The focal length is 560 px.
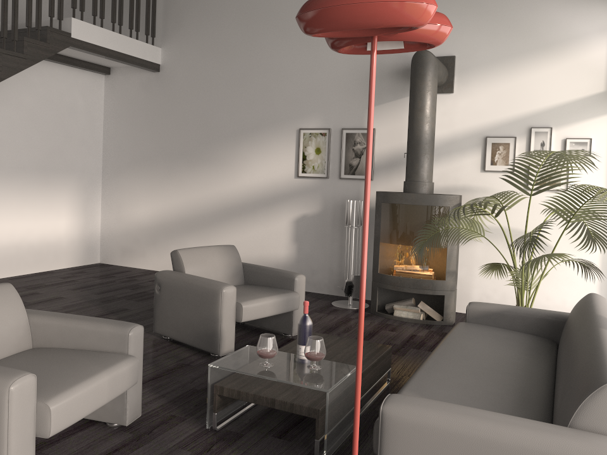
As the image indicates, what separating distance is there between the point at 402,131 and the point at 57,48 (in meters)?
3.83

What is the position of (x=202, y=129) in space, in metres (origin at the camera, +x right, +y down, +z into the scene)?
(-1.30, -1.26, 7.18)

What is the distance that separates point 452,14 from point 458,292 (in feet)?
9.53

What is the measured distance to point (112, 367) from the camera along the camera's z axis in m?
2.65

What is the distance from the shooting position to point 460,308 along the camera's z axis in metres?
5.93

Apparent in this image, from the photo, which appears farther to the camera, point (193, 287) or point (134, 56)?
point (134, 56)

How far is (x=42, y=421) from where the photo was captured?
224 centimetres

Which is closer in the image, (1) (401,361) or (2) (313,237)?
(1) (401,361)

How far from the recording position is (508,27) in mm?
5546

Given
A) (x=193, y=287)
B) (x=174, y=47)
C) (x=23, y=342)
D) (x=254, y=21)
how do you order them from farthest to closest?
(x=174, y=47) > (x=254, y=21) > (x=193, y=287) > (x=23, y=342)

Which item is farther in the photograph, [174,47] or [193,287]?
[174,47]

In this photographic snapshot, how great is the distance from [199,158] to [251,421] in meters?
4.68

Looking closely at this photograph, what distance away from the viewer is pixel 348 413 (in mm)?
2932

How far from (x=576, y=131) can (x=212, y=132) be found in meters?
4.17

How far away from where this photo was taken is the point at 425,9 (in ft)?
4.15

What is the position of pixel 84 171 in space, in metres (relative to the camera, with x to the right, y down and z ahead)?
(-3.02, -0.77, 7.66)

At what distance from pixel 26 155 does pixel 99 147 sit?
3.92ft

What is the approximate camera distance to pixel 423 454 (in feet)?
6.55

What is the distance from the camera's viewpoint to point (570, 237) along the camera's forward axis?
17.5 feet

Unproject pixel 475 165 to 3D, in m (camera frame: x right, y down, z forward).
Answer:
(1.77, -0.64, 5.77)

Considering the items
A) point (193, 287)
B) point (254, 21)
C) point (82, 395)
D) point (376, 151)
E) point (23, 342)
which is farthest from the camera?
point (254, 21)

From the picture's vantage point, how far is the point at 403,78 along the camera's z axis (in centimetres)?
603

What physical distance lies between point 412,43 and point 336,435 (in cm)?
199
